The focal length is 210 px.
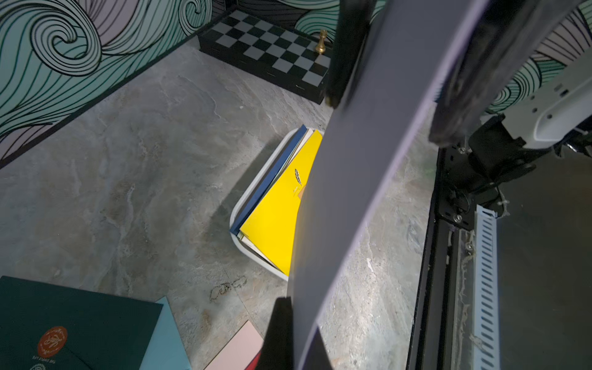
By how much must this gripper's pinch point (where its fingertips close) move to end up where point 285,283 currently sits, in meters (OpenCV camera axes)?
(-0.011, 0.087, 0.225)

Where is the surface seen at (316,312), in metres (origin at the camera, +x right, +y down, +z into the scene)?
(0.007, 0.034, 0.061)

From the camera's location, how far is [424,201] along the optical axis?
0.422m

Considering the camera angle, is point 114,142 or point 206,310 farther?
point 114,142

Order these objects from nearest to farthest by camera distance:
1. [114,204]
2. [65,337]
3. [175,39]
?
[65,337] < [114,204] < [175,39]

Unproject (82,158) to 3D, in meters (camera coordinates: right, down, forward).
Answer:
(-0.378, -0.050, 0.373)

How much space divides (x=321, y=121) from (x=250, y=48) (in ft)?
0.823

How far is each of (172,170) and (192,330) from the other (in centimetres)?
25.0

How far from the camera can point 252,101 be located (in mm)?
494

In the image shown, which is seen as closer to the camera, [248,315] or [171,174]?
[248,315]

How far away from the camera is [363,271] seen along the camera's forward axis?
0.342 metres

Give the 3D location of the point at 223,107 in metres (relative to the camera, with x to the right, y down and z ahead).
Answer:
(-0.158, -0.172, 0.473)

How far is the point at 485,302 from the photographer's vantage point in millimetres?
342

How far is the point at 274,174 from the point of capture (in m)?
0.327

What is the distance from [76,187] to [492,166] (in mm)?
705

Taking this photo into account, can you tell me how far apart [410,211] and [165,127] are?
0.519m

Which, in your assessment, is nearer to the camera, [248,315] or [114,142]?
[248,315]

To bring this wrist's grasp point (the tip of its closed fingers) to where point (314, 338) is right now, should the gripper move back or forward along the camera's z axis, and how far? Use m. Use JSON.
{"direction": "back", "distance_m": 0.029}

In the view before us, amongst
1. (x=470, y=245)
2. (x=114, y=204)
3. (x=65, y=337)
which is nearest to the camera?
(x=65, y=337)

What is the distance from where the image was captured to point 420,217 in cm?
40.3

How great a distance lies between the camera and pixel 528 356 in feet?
1.026

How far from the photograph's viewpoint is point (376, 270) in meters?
0.346

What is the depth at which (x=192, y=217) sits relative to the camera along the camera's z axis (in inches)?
13.78

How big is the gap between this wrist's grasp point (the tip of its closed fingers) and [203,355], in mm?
260

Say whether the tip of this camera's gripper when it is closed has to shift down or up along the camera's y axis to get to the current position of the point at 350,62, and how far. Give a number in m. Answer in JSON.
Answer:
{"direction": "up", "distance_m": 0.099}

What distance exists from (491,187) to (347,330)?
0.374 metres

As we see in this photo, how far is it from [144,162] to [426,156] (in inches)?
23.38
